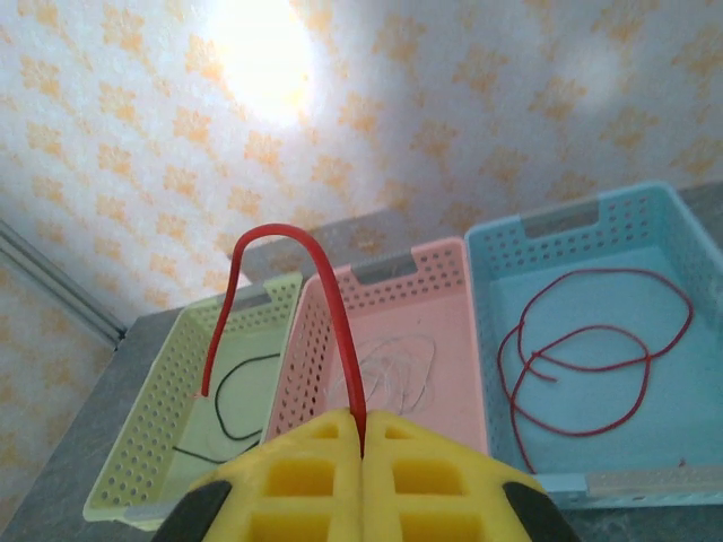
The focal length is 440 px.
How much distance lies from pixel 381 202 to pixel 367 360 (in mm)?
219

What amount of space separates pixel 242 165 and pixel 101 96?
0.19 m

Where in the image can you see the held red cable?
(279,229)

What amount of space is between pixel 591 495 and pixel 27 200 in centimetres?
83.2

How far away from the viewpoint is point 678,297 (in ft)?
1.42

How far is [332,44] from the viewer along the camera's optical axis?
481 mm

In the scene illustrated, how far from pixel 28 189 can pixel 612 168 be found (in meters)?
0.83

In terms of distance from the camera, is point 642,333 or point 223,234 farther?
point 223,234

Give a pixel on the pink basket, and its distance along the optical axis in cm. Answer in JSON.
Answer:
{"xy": [384, 272], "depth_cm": 54.8}

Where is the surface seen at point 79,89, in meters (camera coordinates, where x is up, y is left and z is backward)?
(0.224, 0.361, -0.551)

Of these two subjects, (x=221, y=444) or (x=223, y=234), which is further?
(x=223, y=234)

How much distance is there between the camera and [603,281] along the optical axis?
0.48 m

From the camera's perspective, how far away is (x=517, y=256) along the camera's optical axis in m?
0.52

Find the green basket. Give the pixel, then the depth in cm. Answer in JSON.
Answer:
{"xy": [159, 395], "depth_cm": 56.5}

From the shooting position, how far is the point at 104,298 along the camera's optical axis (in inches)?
32.93

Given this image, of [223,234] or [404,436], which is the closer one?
[404,436]

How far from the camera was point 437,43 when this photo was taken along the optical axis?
468mm

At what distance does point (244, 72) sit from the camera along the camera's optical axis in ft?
1.68

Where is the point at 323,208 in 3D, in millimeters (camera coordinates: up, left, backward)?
(85, 61, -634)

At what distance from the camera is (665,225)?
454mm
